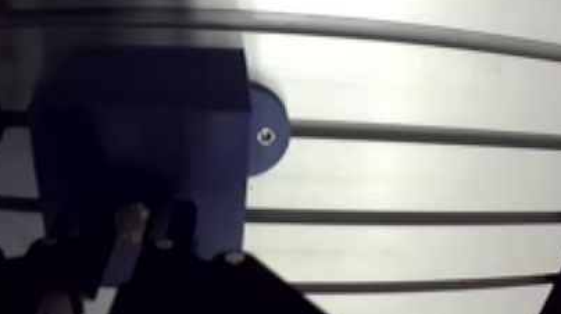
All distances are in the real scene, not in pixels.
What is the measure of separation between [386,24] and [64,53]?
0.482 ft

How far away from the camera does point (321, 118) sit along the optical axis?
249 millimetres

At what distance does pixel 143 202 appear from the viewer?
0.176 m

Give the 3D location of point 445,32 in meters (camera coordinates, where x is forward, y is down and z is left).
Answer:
(0.241, -0.059, -0.079)

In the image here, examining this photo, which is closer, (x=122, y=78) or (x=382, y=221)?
(x=122, y=78)

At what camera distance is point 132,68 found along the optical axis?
0.196m

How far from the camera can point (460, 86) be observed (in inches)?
9.74

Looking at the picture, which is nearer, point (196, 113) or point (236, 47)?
point (196, 113)

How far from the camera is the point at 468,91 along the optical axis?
0.816ft

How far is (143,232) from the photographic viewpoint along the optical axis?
16.6 centimetres

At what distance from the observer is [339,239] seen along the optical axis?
285 mm

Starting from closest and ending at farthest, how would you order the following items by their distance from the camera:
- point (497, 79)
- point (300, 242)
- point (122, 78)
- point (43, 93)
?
point (43, 93) → point (122, 78) → point (497, 79) → point (300, 242)

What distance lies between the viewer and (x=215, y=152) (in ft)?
0.568

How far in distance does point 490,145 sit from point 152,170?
7.13 inches

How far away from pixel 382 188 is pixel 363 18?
0.288 feet

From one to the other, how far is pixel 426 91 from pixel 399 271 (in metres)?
0.111

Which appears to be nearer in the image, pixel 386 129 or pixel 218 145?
pixel 218 145

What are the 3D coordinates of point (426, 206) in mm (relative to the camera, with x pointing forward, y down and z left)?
(279, 26, -79)

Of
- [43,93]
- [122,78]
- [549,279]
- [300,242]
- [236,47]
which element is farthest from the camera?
[549,279]

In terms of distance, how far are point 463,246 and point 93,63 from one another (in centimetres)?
22.4

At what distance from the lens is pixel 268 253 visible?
285 millimetres

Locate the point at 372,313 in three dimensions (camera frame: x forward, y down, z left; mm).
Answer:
(315, 96, -58)

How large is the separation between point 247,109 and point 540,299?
275mm
